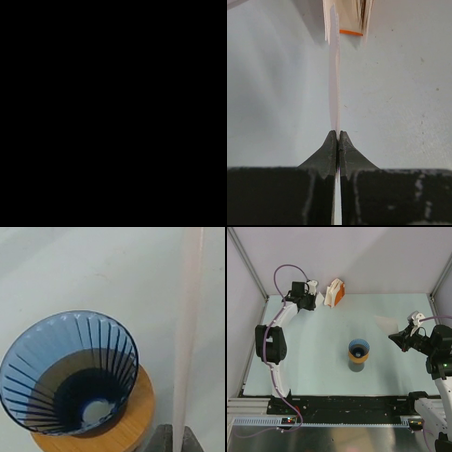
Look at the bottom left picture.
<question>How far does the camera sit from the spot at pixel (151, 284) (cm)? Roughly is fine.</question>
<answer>About 58 centimetres</answer>
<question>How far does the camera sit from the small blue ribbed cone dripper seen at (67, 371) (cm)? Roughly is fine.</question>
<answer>About 34 centimetres</answer>
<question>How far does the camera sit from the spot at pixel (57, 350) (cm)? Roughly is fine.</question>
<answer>About 33 centimetres</answer>
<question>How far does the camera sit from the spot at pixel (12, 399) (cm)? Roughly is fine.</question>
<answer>About 29 centimetres</answer>
